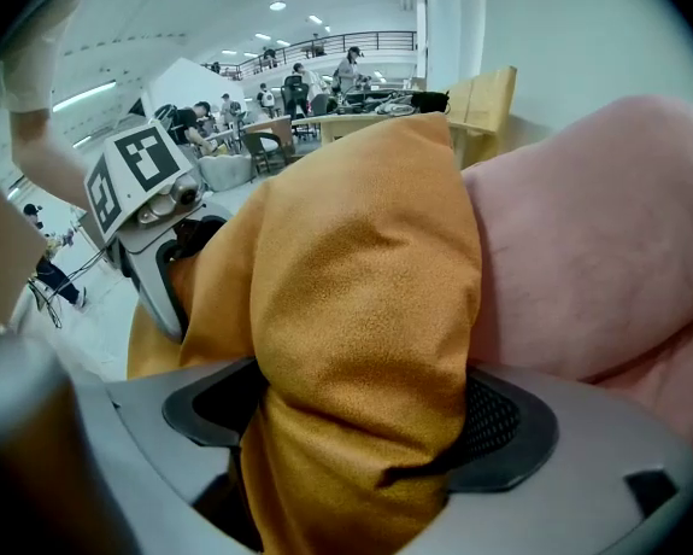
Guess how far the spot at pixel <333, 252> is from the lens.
Approximately 8.4 cm.
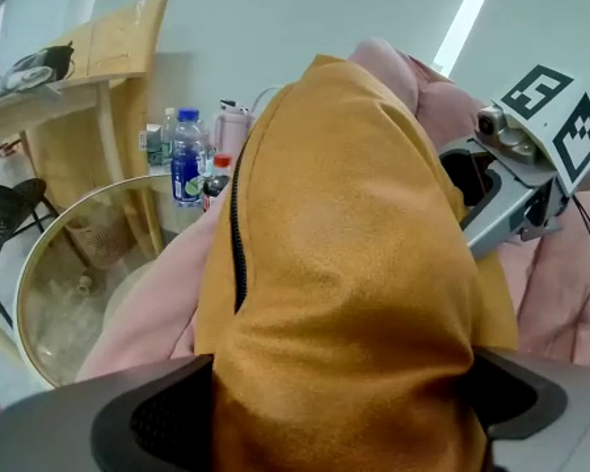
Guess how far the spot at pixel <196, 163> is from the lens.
Approximately 40.8 cm.
